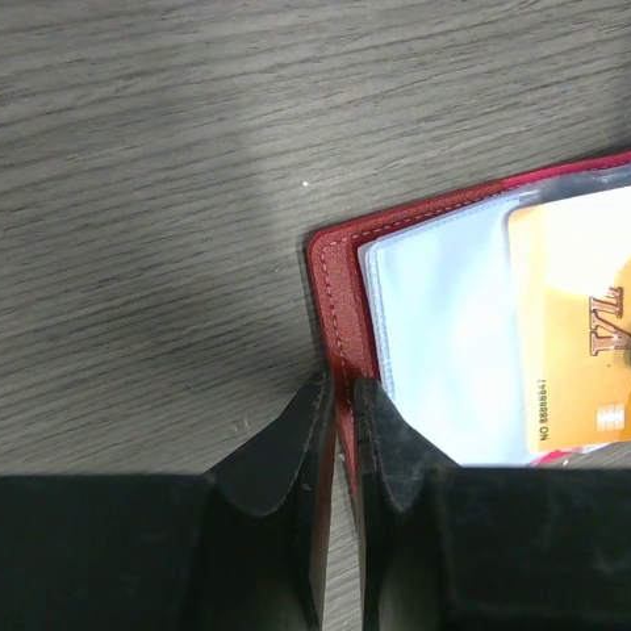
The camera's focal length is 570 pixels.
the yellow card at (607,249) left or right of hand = Right
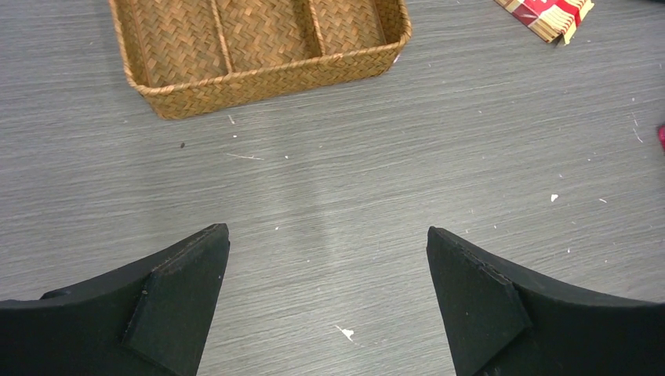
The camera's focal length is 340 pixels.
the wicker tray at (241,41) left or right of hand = Left
